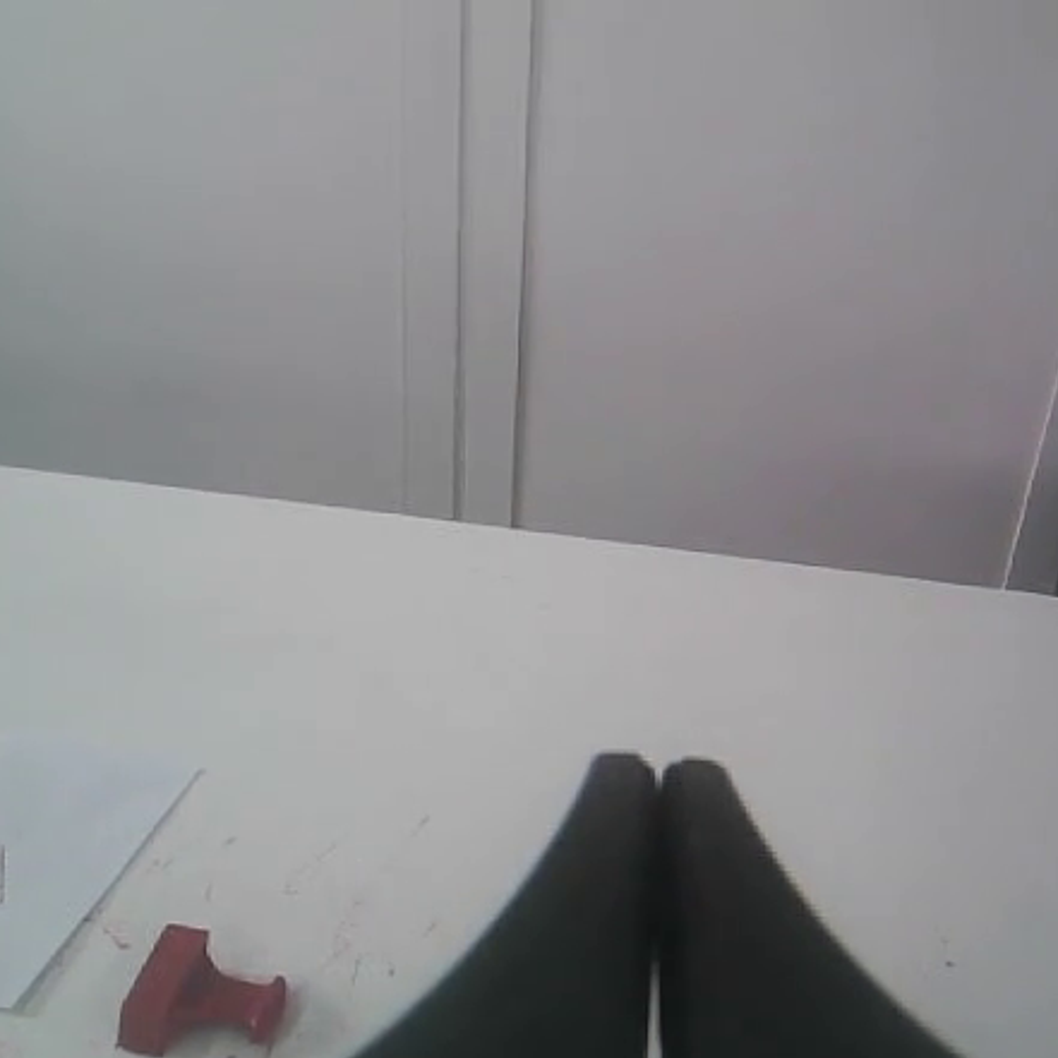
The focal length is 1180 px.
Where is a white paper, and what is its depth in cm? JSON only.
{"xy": [15, 896], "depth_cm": 50.3}
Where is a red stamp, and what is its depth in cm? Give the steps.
Pixel: (195, 994)
Opposite edges: (137, 975), (264, 1043)
Size in pixels = sqrt((264 - 137)^2 + (1043 - 975)^2) = 144 px
True size ≈ 5.3 cm
Distance = focal length * true size / size in pixels = 1180 * 5.3 / 144 = 43.4 cm
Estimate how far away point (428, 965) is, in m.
0.487
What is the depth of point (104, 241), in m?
1.156
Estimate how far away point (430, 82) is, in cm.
105.8
